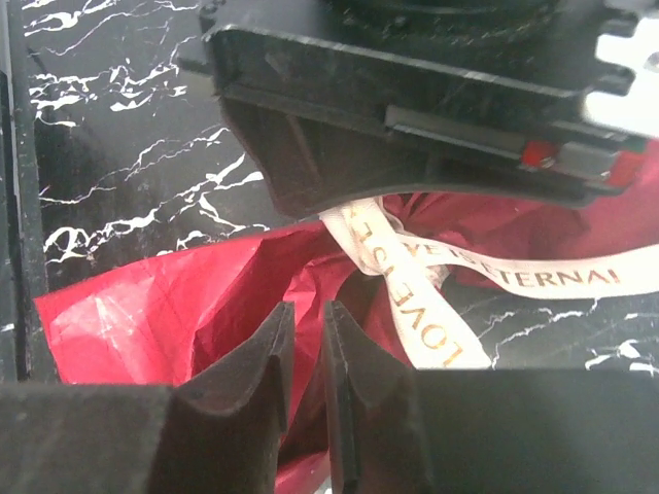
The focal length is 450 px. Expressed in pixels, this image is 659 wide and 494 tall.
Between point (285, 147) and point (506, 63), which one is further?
point (285, 147)

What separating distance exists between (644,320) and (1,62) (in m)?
0.530

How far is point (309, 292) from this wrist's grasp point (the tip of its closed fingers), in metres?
0.064

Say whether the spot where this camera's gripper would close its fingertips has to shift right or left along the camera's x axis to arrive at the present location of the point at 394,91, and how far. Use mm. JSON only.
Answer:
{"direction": "right", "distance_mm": 26}

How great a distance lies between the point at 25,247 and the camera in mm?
326

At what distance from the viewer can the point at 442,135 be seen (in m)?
0.094

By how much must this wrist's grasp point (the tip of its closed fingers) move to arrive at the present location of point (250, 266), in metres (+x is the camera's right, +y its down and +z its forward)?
(-0.022, -0.011, 0.050)

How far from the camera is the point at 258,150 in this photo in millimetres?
149

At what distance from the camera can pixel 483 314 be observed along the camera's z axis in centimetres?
26.6

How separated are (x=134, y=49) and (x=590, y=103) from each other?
38.3 centimetres

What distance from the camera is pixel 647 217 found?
0.177 meters

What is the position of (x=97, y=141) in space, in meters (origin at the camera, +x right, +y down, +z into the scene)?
(-0.183, -0.083, 0.344)

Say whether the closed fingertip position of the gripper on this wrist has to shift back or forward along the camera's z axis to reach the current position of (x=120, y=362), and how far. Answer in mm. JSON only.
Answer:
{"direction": "forward", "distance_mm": 39}

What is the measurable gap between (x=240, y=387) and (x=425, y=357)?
96mm

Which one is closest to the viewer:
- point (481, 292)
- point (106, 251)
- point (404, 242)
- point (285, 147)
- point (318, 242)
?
point (285, 147)

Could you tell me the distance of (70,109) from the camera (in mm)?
357

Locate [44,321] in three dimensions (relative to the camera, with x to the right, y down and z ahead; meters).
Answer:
(-0.125, 0.033, 0.190)

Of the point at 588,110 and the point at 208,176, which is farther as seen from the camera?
the point at 208,176

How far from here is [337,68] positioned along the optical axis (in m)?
0.089

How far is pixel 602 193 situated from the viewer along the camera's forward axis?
0.307ft

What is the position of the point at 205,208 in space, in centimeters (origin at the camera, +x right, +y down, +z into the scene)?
(-8.8, -2.7, 31.2)

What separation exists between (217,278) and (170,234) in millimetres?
132

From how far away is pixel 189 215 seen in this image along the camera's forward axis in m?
0.312

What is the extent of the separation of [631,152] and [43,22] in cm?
48.0

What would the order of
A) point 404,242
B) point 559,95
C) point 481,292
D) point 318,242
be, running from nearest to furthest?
point 559,95 → point 404,242 → point 318,242 → point 481,292

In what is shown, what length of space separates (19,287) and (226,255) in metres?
0.218
